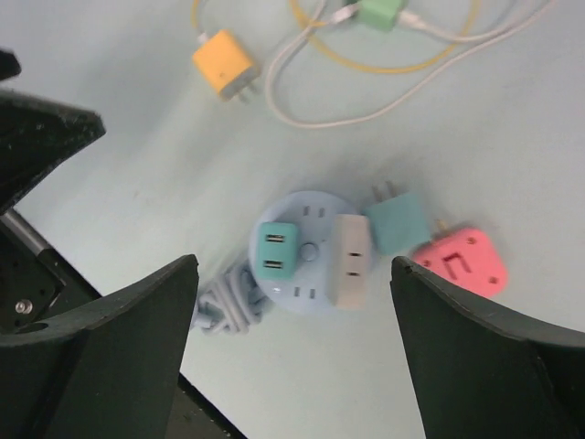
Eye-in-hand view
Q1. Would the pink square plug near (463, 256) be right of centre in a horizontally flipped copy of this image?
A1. no

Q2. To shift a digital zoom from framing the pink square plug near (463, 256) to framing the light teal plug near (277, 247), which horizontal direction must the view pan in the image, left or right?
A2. left

